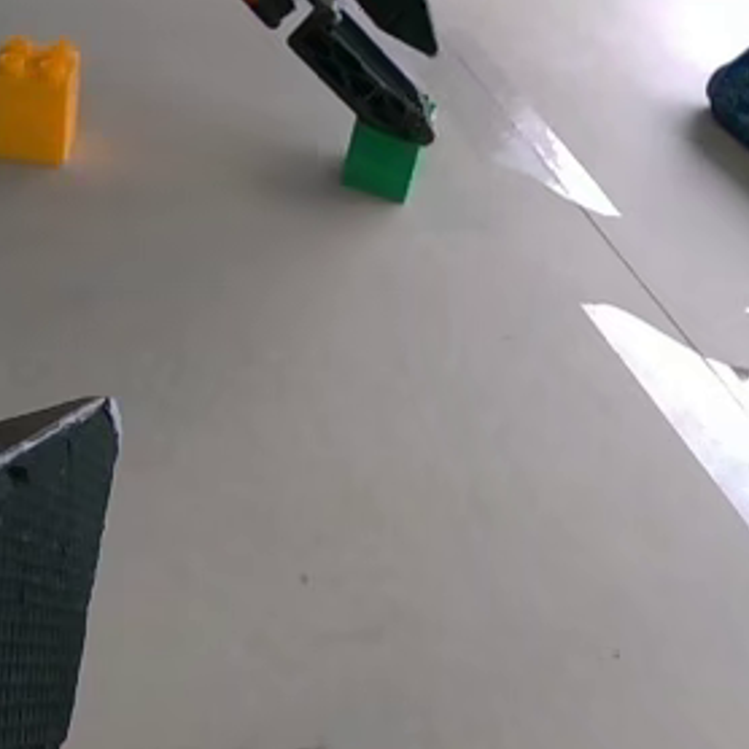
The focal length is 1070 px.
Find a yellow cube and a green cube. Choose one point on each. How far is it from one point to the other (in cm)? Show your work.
Yellow cube: at (36, 79), depth ≈ 42.0 cm
Green cube: at (378, 160), depth ≈ 46.5 cm
Offset across the image ≈ 13.8 cm
Depth offset = 46.5 - 42.0 = 4.5 cm
Distance = √(offset across the image² + depth offset²) = √(13.8² + 4.5²) = 14.5 cm
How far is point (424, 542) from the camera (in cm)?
31.9
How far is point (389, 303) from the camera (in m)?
0.41
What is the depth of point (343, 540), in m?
0.31
